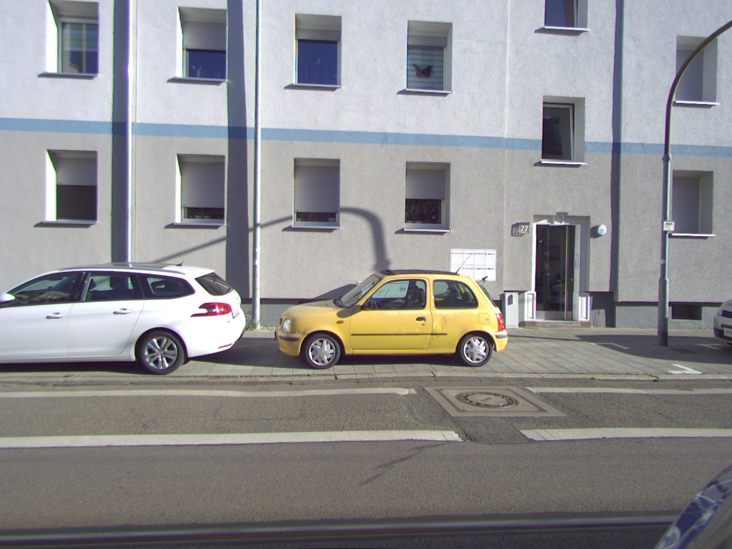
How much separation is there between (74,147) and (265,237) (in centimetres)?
439

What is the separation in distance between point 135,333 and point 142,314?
0.92 ft

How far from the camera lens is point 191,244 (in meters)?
9.70

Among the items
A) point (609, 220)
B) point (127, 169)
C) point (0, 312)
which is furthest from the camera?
point (609, 220)

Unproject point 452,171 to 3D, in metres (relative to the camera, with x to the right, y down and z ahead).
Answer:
(1.95, -2.25, 10.38)

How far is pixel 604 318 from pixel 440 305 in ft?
16.9

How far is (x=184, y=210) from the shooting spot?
1008 centimetres

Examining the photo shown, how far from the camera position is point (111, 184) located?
9460 millimetres

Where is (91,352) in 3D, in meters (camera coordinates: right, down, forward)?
(-3.78, 1.02, 6.09)

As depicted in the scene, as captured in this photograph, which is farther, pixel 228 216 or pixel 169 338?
pixel 228 216

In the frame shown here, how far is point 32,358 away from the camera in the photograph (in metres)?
6.02

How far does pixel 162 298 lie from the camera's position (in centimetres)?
627

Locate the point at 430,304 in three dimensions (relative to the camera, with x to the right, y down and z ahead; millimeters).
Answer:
(965, 428, 6933)

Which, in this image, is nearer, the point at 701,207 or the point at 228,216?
the point at 228,216

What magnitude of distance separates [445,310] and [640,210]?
22.4 feet

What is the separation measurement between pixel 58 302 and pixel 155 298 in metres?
1.29

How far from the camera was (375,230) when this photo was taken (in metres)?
10.2

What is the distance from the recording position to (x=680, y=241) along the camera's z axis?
36.3 feet

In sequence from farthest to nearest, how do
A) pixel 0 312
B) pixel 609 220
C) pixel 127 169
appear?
pixel 609 220
pixel 127 169
pixel 0 312

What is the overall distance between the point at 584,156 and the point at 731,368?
17.7 feet

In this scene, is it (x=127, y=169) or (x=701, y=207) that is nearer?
(x=127, y=169)

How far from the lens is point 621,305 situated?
36.2 feet

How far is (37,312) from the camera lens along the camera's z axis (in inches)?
237
